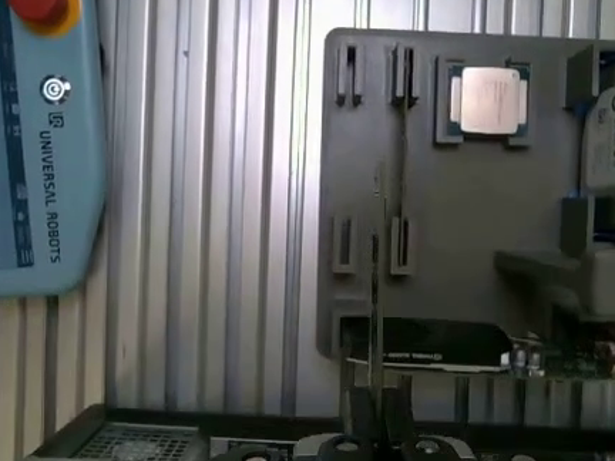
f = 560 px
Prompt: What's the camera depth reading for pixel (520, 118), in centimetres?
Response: 35.4 cm

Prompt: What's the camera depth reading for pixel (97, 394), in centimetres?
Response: 37.5 cm

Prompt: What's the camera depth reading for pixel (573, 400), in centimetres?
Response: 37.7 cm

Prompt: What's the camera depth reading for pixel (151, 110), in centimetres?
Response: 37.7 cm

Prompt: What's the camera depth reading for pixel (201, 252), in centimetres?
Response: 37.7 cm

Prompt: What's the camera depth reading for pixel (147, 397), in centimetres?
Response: 37.7 cm

